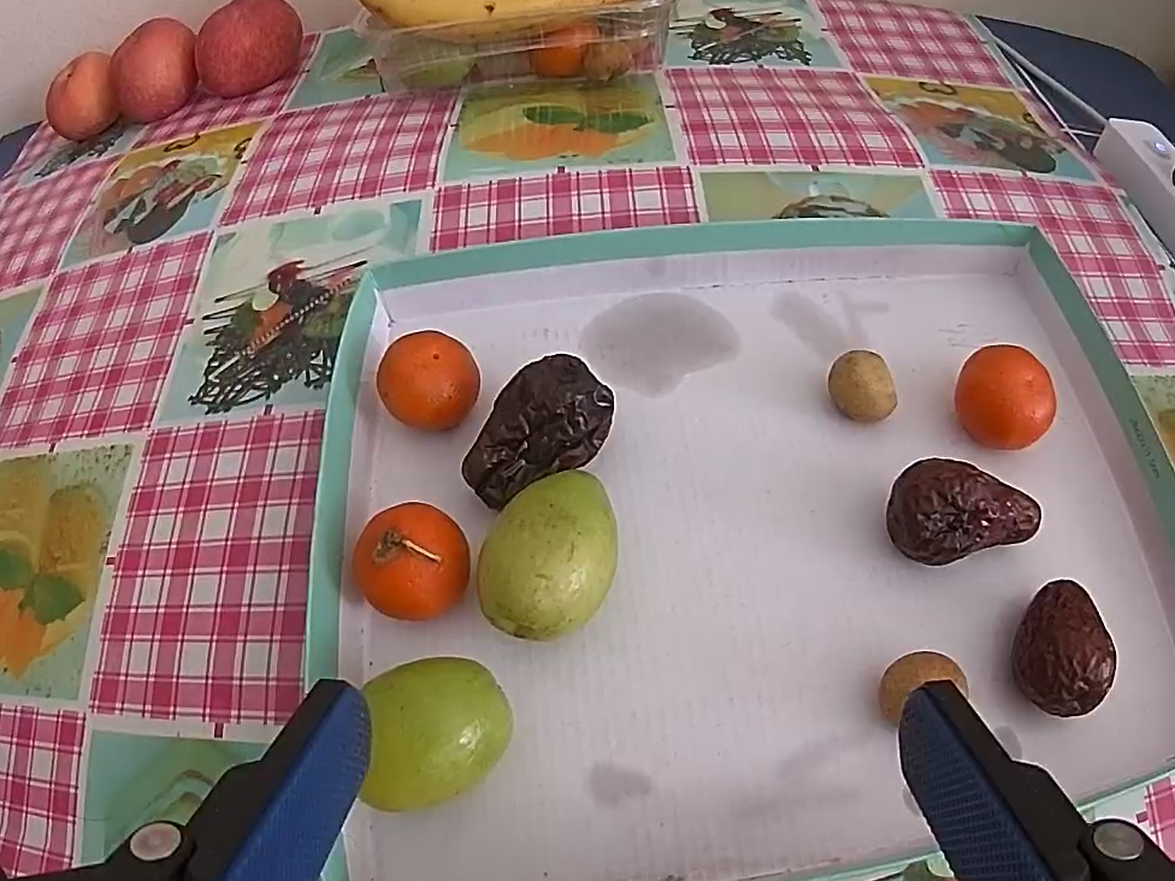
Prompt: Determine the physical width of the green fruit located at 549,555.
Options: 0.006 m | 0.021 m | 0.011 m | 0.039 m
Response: 0.039 m

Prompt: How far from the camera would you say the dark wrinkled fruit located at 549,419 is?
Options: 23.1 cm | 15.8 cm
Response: 23.1 cm

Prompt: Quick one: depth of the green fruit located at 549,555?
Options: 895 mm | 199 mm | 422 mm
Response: 199 mm

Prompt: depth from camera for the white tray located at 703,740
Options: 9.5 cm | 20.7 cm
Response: 20.7 cm

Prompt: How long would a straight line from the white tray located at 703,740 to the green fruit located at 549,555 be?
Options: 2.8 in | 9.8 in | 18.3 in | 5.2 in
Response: 2.8 in

